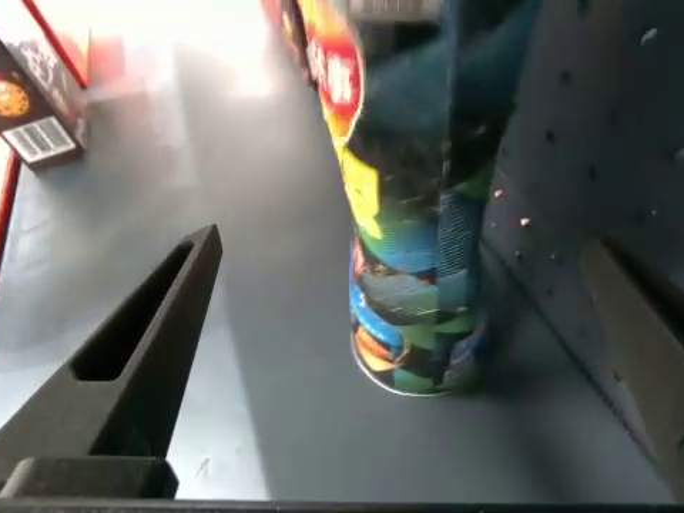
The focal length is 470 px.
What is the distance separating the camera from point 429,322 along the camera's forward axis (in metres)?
0.170

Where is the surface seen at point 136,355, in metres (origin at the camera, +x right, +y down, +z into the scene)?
(-0.036, 0.017, 0.083)

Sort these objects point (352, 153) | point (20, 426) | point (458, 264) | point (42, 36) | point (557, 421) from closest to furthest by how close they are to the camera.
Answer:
1. point (20, 426)
2. point (352, 153)
3. point (458, 264)
4. point (557, 421)
5. point (42, 36)

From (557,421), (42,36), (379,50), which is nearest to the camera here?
(379,50)

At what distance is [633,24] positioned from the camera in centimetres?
12.9

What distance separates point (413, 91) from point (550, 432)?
0.175 metres

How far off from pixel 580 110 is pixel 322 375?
16.7cm

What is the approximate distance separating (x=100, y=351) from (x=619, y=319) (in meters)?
0.106

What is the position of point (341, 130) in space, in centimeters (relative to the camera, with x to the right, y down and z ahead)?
(0.0, -3.2, 11.9)

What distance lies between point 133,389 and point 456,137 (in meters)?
0.086

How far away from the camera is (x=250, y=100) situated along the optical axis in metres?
0.411

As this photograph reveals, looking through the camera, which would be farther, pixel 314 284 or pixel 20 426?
pixel 314 284

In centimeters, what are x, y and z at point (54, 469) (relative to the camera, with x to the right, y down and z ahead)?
(-3.8, 2.8, 6.3)

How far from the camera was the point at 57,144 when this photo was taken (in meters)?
0.369

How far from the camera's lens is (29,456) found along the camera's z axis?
6.7cm

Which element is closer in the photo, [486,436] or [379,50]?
[379,50]

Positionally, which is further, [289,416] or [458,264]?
[289,416]

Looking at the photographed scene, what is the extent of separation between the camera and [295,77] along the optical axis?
42.5 centimetres

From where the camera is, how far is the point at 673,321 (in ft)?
0.284

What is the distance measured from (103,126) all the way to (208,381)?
28.3 centimetres

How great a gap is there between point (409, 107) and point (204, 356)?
196 mm

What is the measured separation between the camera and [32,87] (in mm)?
333

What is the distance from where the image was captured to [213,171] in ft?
1.168
